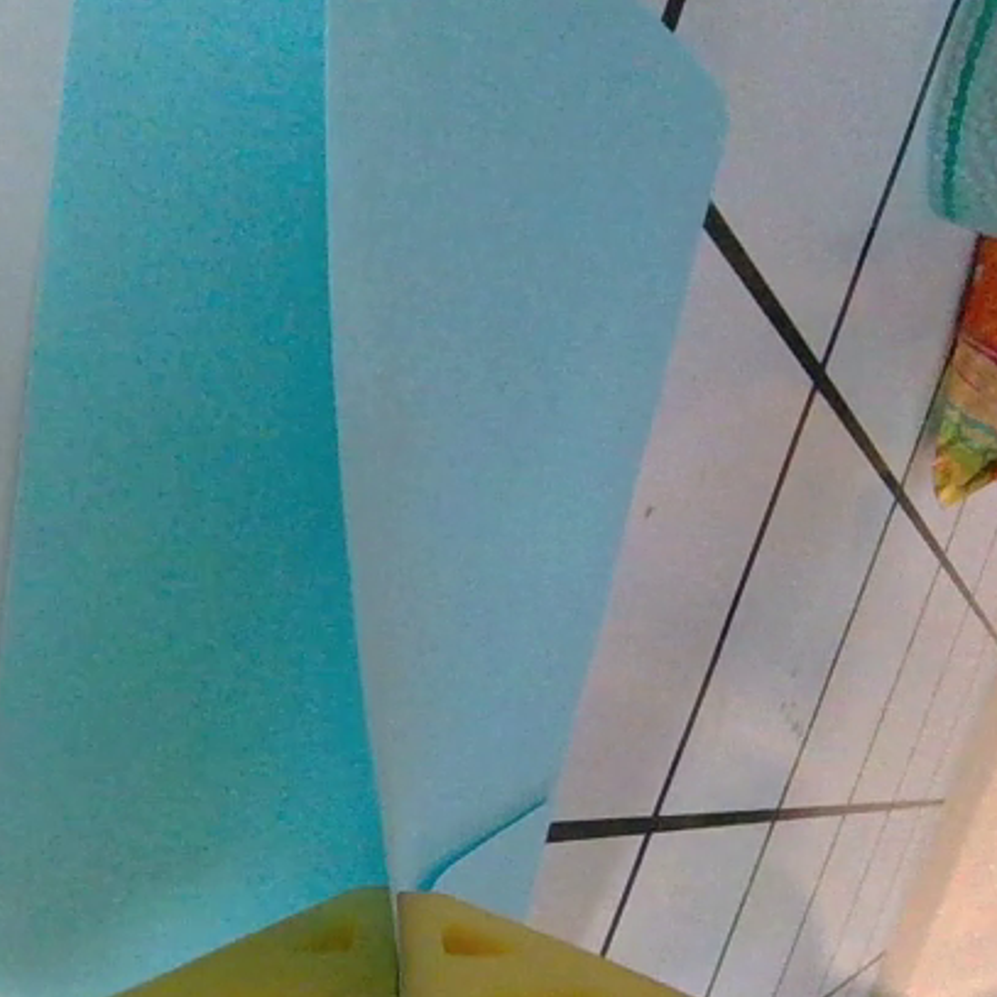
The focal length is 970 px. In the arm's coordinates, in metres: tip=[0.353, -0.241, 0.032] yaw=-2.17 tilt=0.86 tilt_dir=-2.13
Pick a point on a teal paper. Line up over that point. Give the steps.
Teal paper: pixel (189, 790)
Where the gripper would land: (244, 848)
Error right in the picture ≈ -0.007 m
Error up in the picture ≈ 0.011 m
Picture right, in the arm's axes = (cos(yaw), sin(yaw)) = (cos(-2.17), sin(-2.17)) = (-0.564, -0.826)
Picture up, in the arm's axes = (-sin(yaw), cos(yaw)) = (0.826, -0.564)
Move = error right × picture right + error up × picture up = -0.007 × (-0.564, -0.826) + 0.011 × (0.826, -0.564) = (0.013, 0.000) m
New position = tip + move = (0.353, -0.241) + (0.013, 0.000) = (0.366, -0.241) m
Length of the move = √(0.013² + 0.000²) = 0.013 m
Already lined up (within 0.02 m)? 0.013 < 0.02, so yes
